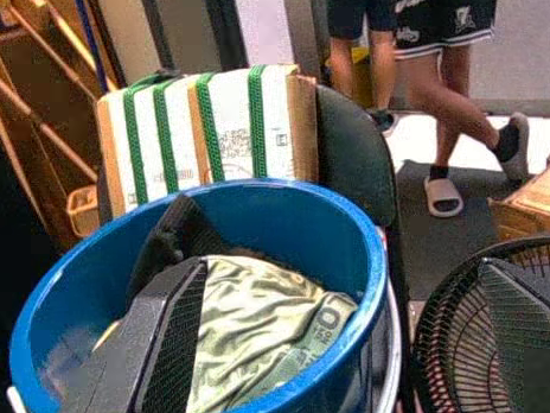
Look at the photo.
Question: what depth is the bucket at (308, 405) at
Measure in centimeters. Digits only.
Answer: 26.6

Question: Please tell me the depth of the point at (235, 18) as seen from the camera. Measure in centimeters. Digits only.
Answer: 108.3

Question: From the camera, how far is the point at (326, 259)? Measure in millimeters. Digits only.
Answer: 464

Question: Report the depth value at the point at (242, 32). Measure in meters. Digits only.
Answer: 1.104

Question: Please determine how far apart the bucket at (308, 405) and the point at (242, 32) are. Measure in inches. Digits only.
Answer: 38.9

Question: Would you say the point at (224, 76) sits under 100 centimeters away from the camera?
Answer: Yep.

